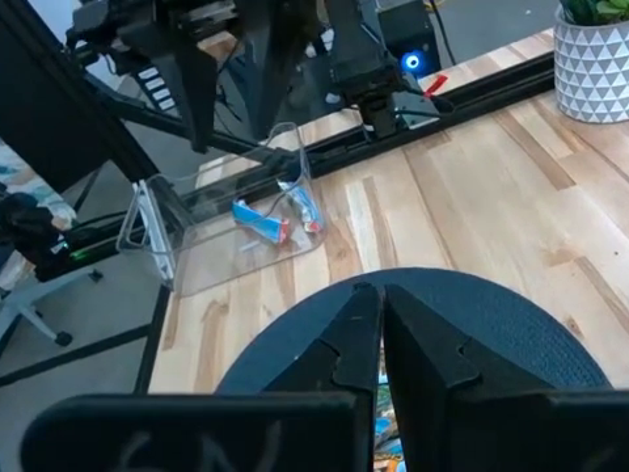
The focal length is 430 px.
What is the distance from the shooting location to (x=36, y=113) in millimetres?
2965

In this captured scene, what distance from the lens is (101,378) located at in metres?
1.783

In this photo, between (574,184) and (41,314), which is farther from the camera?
(41,314)

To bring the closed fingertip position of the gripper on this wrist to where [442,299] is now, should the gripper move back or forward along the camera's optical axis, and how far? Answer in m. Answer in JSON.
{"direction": "forward", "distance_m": 0.318}

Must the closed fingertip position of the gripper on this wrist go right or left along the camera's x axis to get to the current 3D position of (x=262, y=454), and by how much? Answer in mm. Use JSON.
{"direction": "left", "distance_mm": 23}

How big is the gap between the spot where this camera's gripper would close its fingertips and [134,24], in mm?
228

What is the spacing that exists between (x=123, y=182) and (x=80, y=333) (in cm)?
133.8

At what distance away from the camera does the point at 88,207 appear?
9.942 ft

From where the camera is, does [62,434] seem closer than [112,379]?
Yes

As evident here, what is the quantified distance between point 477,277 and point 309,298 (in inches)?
7.42

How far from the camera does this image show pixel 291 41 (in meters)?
0.246

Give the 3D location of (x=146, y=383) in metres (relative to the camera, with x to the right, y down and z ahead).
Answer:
(-0.194, 0.171, 0.513)

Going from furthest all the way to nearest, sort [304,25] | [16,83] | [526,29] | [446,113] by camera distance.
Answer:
[16,83]
[526,29]
[446,113]
[304,25]

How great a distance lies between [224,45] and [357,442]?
0.280 m

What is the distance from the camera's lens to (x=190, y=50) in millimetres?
260

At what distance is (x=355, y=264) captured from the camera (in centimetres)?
51.2

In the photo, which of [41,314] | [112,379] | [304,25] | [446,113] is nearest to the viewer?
[304,25]

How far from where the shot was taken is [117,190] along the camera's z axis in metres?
3.032

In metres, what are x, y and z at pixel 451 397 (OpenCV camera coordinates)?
(0.019, 0.023, 0.059)

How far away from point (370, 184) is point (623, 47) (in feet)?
1.107

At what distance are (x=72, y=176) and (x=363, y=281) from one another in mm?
3337

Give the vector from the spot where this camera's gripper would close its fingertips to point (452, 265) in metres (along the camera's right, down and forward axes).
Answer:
(0.131, 0.014, 0.345)

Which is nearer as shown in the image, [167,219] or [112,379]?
[167,219]

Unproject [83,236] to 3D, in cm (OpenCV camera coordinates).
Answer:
(-40.4, 0.1, 78.0)

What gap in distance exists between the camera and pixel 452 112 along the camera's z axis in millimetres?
623

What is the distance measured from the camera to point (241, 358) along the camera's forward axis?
1.563ft

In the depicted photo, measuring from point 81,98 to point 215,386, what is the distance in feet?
1.307
